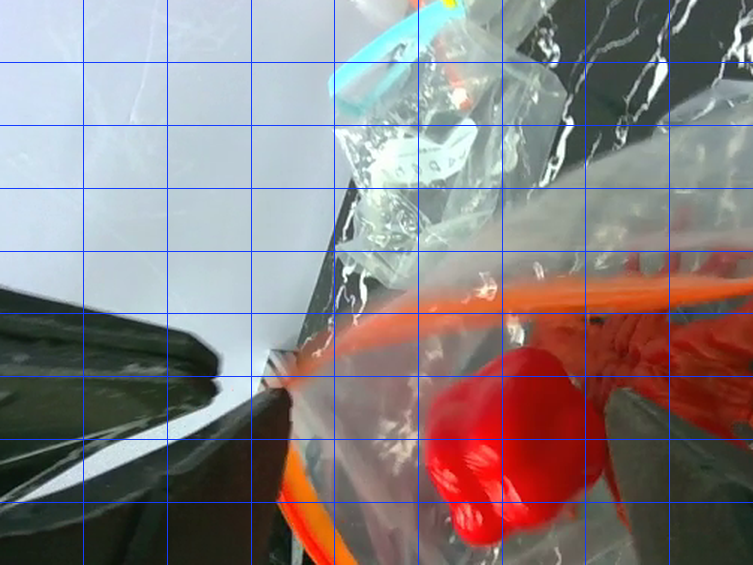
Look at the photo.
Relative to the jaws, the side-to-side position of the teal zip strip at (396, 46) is 4.1 centimeters to the left.
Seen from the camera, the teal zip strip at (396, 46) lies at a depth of 43.4 centimeters.
